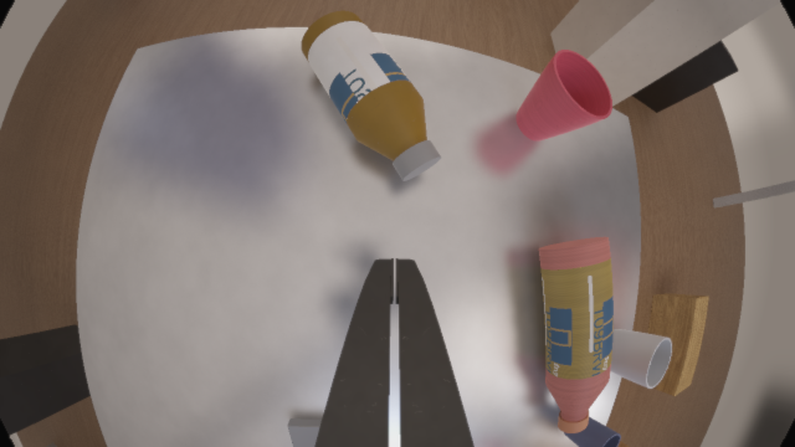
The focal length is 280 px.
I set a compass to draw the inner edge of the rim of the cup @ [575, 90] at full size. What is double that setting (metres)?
0.055 meters

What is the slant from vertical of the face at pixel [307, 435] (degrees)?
90°

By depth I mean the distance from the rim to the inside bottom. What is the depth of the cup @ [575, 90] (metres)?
0.074 meters

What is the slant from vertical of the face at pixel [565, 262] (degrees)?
32°

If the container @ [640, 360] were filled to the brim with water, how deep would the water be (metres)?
0.065 meters

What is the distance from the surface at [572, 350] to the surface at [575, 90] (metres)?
0.209 meters

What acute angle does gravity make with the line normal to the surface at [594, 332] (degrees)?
20°

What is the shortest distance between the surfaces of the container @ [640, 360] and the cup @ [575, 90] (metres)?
0.200 meters

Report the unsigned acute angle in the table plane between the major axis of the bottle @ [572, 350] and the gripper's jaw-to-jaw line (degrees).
82°

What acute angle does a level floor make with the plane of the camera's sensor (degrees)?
9°

